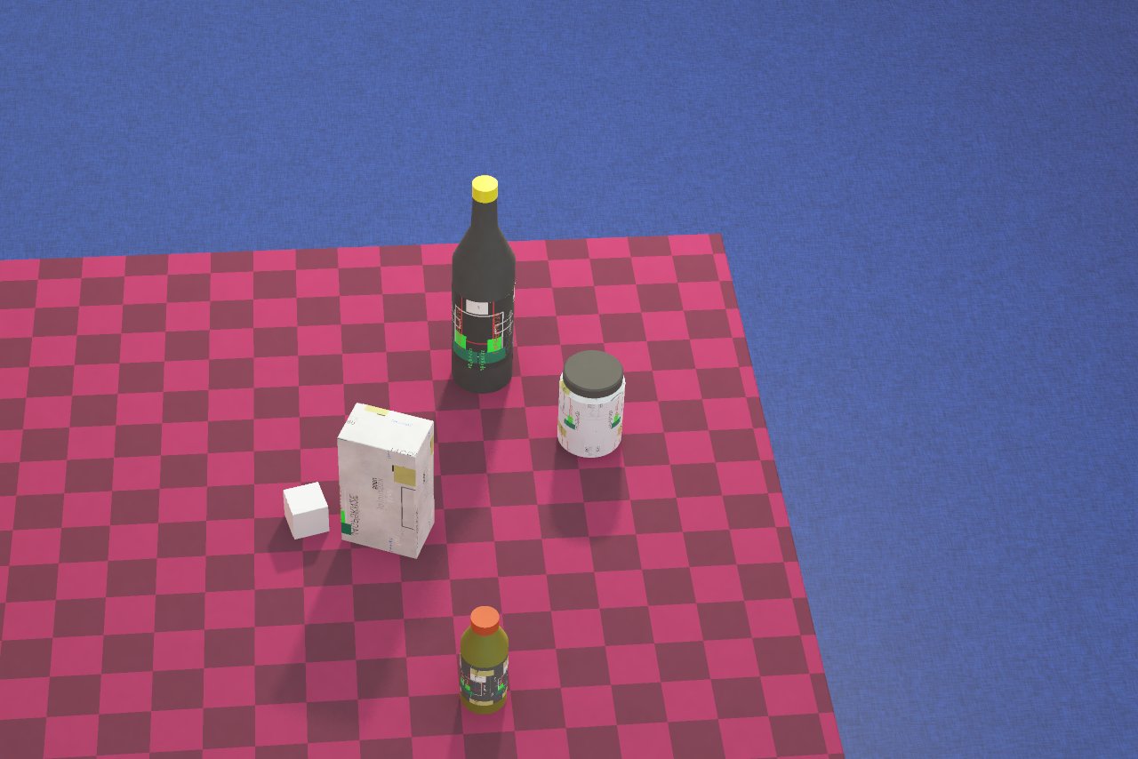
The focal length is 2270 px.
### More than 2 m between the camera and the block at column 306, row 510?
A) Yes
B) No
A)

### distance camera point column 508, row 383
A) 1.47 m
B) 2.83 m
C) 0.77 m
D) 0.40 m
B)

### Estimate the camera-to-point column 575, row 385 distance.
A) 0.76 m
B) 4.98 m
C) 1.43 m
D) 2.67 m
D)

